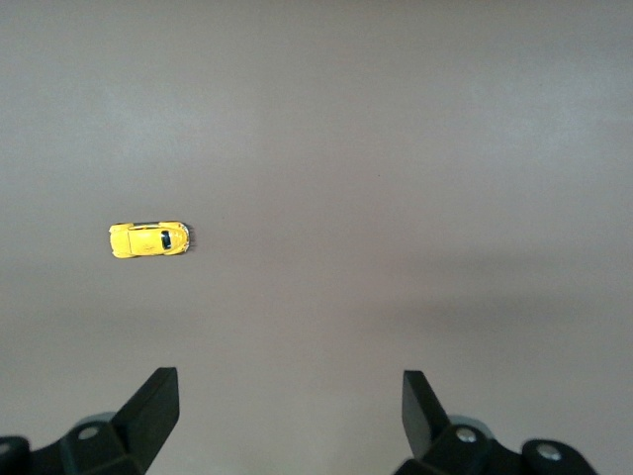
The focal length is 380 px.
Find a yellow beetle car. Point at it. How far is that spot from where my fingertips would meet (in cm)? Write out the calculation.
Where the fingertips would meet: at (293, 378), depth ~ 16.4 cm
Yellow beetle car: at (156, 237), depth ~ 50.8 cm
Ahead = object depth - fingertip depth = 50.8 - 16.4 = 34.4 cm
Right of the fingertips ~ -20.5 cm
Down from the fingertips ~ -6.1 cm
Distance = sqrt(ahead**2 + right**2 + down**2) = sqrt(34.4**2 + (-20.5)**2 + (-6.1)**2) = 40.5 cm
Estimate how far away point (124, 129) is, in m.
0.517
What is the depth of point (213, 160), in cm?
52.4
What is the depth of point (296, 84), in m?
0.506
